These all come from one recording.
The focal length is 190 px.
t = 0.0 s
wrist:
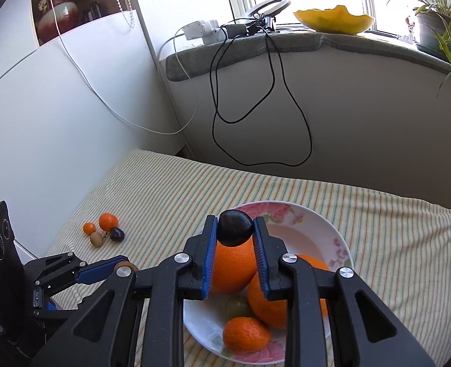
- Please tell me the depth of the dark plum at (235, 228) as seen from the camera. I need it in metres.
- around 0.113 m
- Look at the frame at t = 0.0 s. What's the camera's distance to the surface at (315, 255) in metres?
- around 0.172 m
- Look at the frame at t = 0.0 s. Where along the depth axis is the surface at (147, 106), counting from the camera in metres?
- around 0.492 m
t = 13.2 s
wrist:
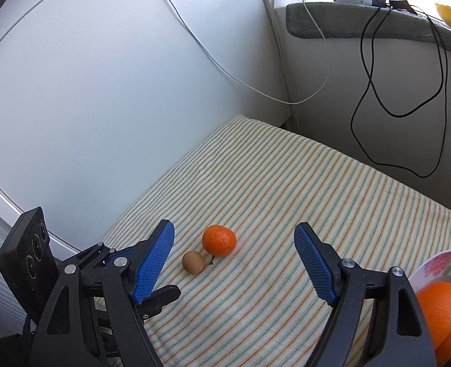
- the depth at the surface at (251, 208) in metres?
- around 0.224 m
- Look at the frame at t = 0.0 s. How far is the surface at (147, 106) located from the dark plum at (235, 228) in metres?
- around 0.513 m
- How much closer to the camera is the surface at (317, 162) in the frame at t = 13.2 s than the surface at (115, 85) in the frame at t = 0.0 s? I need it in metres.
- 0.158 m
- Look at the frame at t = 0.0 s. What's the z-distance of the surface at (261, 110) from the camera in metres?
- around 0.416 m
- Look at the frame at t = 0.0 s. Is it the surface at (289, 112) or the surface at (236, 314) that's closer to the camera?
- the surface at (236, 314)
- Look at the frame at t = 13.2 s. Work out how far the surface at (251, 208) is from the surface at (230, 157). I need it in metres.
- around 0.101 m
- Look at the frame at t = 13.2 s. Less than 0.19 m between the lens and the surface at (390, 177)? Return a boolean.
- false
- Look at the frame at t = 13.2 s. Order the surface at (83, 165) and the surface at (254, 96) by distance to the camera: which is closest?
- the surface at (83, 165)
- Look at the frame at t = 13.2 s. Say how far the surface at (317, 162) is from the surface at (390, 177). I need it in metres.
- around 0.288 m
